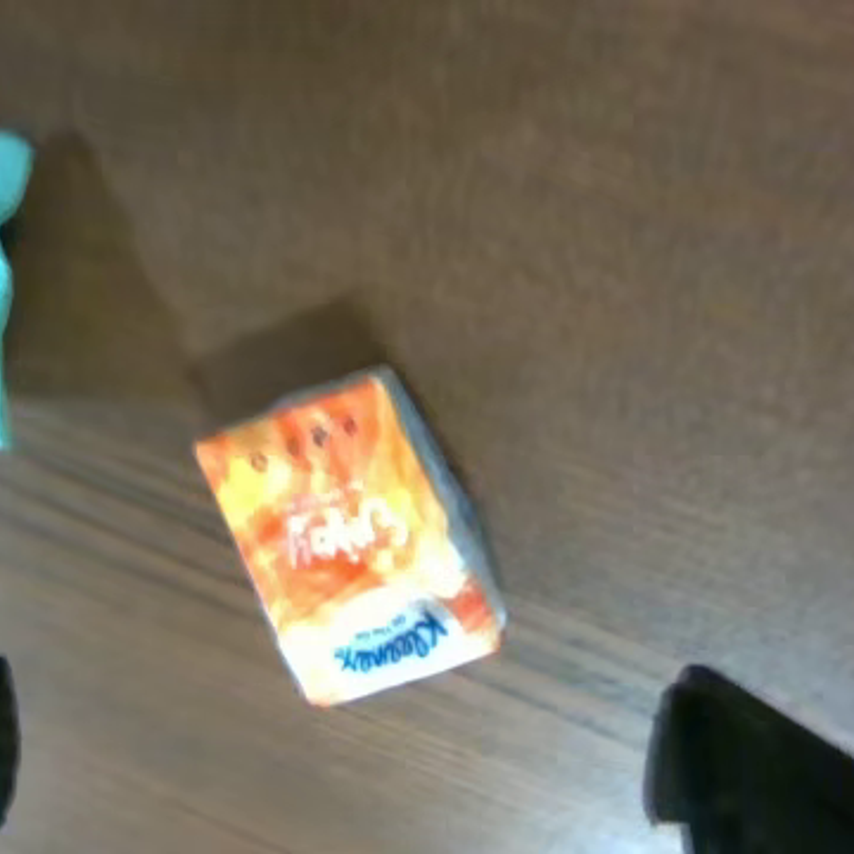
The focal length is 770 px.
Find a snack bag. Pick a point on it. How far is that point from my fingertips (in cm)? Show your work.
Where the fingertips would meet: at (321, 707), depth: about 9.5 cm
Snack bag: at (347, 513), depth: about 18.0 cm
Ahead = object depth - fingertip depth = 18.0 - 9.5 = 8.5 cm
Right of the fingertips: about 0.6 cm
Down from the fingertips: about -1.4 cm
Straight-line distance = sqrt(ahead^2 + right^2 + down^2) = sqrt(8.5^2 + 0.6^2 + (-1.4)^2) = 8.6 cm
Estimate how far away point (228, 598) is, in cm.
22.3
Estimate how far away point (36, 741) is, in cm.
24.6
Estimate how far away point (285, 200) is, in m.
0.202
